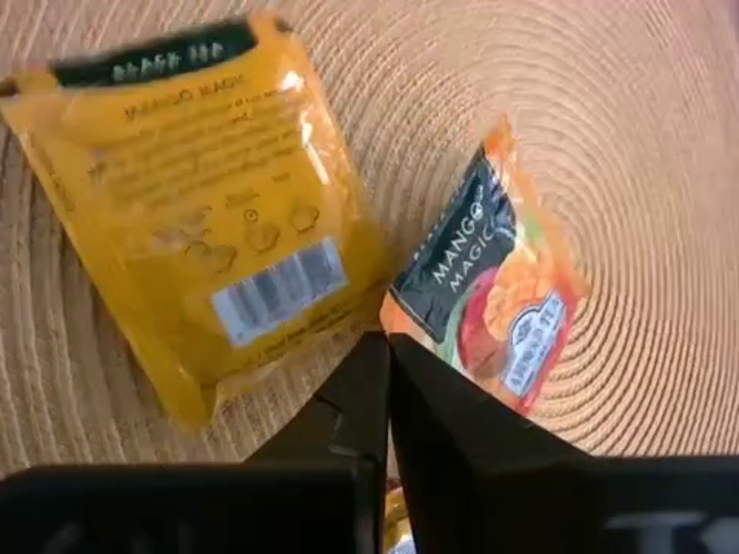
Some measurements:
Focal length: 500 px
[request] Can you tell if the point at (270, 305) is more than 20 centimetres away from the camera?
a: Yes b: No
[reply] b
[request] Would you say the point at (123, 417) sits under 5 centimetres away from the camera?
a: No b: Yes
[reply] a
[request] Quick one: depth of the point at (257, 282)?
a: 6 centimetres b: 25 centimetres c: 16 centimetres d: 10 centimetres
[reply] d
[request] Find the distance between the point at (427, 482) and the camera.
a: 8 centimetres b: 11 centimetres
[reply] a
